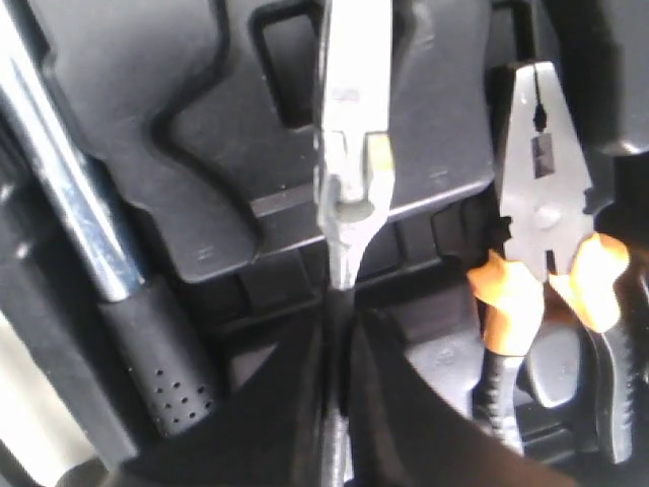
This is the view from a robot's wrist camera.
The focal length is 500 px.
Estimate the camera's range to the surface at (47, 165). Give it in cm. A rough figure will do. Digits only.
10
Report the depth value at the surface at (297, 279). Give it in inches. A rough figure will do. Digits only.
5
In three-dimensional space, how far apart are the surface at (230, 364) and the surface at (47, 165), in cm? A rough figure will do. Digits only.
6
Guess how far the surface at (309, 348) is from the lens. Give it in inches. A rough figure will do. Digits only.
4
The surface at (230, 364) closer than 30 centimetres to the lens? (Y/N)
Y.
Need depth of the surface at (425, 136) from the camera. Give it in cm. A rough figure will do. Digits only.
11
